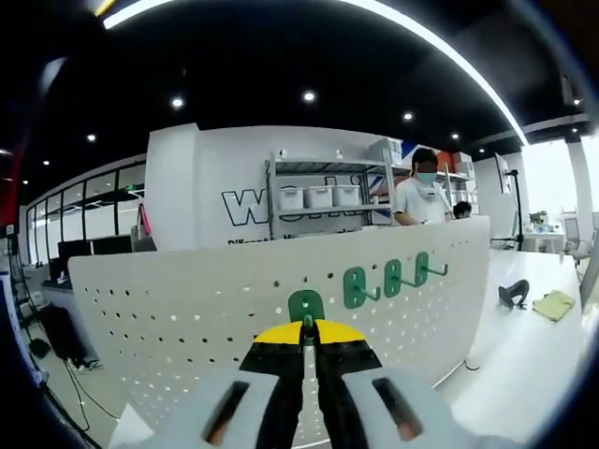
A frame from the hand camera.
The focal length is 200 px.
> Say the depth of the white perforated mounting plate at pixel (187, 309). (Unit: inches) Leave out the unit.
5.8
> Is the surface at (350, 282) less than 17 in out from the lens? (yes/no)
yes
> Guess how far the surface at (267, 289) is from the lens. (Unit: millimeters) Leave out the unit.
166
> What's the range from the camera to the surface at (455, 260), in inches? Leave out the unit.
9.4
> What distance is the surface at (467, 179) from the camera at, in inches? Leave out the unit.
121.3
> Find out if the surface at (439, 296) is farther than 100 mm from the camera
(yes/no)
yes
